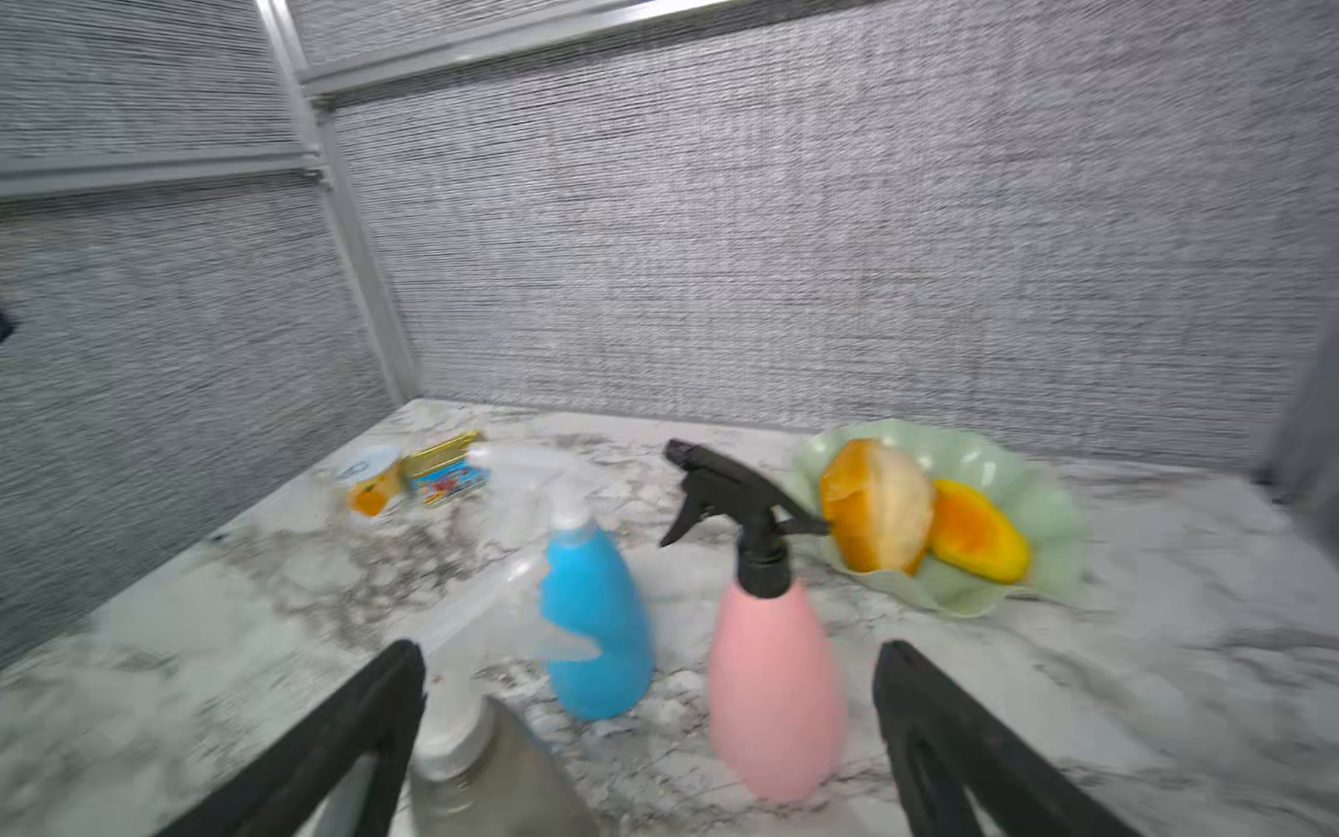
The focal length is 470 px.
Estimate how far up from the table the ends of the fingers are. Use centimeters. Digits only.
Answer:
25
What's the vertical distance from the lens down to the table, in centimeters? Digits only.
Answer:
34
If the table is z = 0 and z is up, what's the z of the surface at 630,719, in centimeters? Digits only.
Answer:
0
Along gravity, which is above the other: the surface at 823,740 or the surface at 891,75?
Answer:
surface at 891,75
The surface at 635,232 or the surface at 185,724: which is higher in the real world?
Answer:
surface at 635,232
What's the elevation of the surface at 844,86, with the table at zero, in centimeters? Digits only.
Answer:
36
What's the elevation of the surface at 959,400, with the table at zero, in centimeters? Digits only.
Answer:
4
